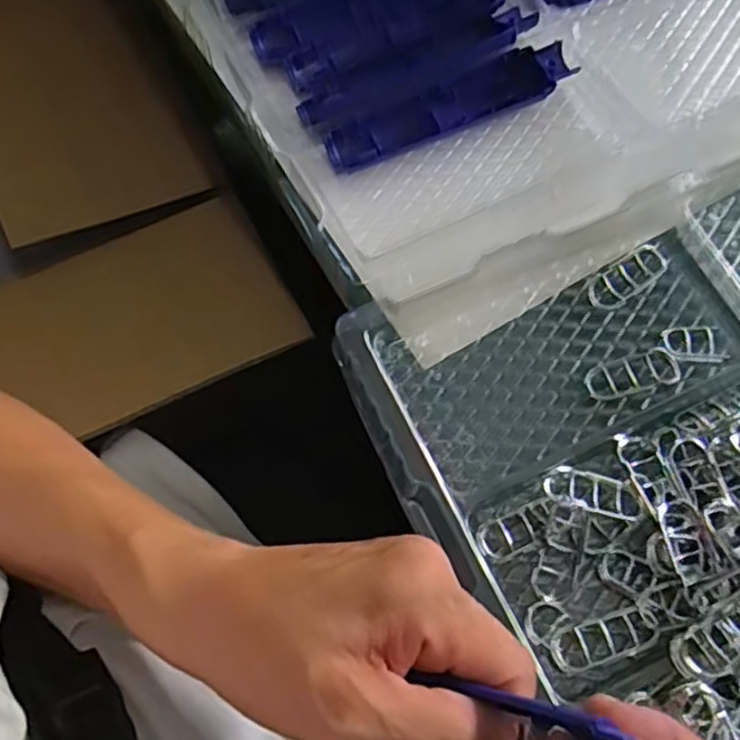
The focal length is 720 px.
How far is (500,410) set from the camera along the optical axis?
401 millimetres

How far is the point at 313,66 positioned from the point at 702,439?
0.337 metres

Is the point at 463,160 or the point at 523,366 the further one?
the point at 463,160

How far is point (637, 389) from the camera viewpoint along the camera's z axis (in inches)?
15.73

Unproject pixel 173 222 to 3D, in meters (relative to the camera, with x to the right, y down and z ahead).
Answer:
(-0.180, -0.134, 0.662)

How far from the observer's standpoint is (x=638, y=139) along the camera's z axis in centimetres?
45.8

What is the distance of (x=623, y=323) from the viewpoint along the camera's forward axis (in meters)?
0.417

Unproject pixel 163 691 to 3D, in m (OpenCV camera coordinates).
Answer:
(-0.089, 0.139, 0.314)

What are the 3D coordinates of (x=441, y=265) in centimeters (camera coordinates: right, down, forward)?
(4.2, -6.2, 43.1)

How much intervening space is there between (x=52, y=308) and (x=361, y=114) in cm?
40.6

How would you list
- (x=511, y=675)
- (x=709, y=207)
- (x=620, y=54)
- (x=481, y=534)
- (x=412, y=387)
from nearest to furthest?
(x=511, y=675) < (x=481, y=534) < (x=412, y=387) < (x=709, y=207) < (x=620, y=54)

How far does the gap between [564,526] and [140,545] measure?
207 millimetres

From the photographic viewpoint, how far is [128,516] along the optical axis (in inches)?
11.56

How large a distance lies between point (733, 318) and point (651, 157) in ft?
0.363

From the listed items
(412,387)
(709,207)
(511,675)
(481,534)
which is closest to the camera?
(511,675)

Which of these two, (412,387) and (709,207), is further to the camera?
(709,207)

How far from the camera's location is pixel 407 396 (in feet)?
1.309

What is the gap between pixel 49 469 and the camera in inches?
12.55

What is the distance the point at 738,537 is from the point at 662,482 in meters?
0.043

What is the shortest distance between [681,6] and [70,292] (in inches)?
22.62

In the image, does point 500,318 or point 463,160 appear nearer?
point 500,318

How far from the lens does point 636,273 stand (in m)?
0.426

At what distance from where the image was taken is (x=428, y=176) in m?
0.463
